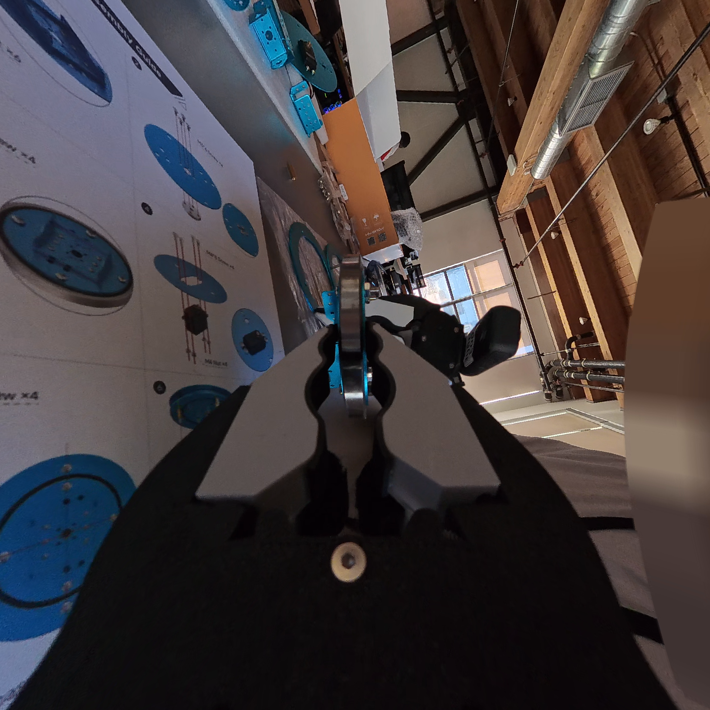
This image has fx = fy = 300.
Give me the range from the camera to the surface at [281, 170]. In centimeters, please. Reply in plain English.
Looking through the camera, the surface at [281, 170] is about 32cm away.
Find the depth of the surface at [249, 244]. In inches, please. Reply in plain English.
The camera is separated from the surface at [249, 244] by 8in.
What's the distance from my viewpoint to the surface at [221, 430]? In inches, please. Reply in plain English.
The camera is separated from the surface at [221, 430] by 3in.
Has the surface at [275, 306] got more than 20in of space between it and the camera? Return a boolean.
false
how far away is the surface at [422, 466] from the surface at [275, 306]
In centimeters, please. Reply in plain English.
The distance of the surface at [275, 306] from the surface at [422, 466] is about 18cm.
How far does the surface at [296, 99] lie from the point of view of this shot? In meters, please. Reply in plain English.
Looking through the camera, the surface at [296, 99] is about 0.43m away.
